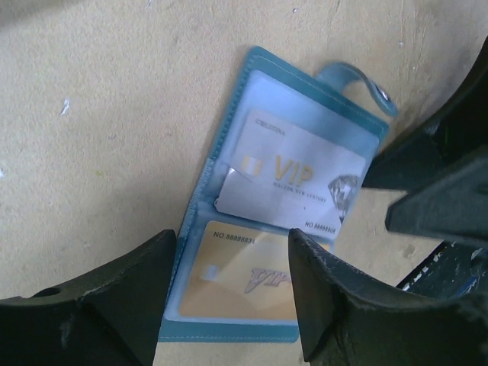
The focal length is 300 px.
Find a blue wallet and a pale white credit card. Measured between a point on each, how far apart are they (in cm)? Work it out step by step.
Blue wallet: pixel (295, 146), depth ≈ 15.8 cm
Pale white credit card: pixel (290, 179), depth ≈ 16.1 cm
Offset across the image ≈ 1.7 cm
Depth offset = 16.1 − 15.8 = 0.3 cm
Total distance = √(offset across the image² + depth offset²) = √(1.7² + 0.3²) = 1.7 cm
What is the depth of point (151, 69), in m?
0.128
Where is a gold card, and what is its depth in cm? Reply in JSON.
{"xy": [239, 280], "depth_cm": 16.3}
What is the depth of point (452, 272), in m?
0.276
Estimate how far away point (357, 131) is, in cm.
17.4
